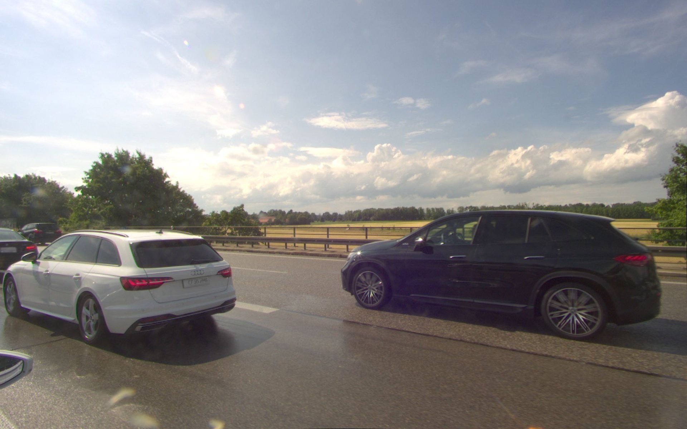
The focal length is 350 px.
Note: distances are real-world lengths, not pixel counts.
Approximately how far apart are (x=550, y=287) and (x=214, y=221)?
118 feet

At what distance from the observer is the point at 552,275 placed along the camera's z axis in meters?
4.56

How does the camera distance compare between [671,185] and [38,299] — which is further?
[671,185]

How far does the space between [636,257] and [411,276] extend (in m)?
2.87

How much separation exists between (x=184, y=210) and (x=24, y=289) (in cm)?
3662

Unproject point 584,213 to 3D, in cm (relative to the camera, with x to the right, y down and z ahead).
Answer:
(321, -10, 467)

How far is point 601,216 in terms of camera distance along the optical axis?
15.1 feet

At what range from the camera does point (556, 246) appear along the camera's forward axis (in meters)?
4.70

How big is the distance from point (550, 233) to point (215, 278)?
4653 millimetres

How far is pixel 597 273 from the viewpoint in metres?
4.36

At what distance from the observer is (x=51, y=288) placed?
5010 millimetres

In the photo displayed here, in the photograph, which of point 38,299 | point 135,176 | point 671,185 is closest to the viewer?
point 38,299

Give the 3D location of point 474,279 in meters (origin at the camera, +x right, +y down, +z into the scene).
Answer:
(1.90, 0.82, 5.12)

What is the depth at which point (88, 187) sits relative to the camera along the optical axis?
3541 centimetres

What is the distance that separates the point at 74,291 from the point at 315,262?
9.14 meters

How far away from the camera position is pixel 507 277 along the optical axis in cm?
492

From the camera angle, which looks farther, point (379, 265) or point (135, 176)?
point (135, 176)

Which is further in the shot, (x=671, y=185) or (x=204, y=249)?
(x=671, y=185)

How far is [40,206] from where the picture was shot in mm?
52093

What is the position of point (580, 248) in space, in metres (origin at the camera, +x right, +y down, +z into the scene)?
(3.03, 0.34, 4.49)

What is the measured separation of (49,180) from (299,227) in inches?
2183

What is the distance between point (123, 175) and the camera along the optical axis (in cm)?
3572

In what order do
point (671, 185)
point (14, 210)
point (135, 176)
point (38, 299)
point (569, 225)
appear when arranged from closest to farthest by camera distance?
point (569, 225), point (38, 299), point (671, 185), point (135, 176), point (14, 210)
